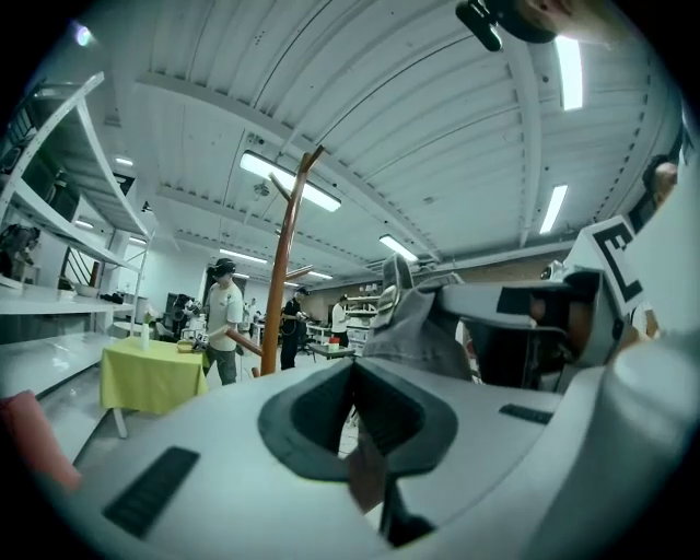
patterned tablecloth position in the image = No patterned tablecloth visible.
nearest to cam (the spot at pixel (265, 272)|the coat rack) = coat rack
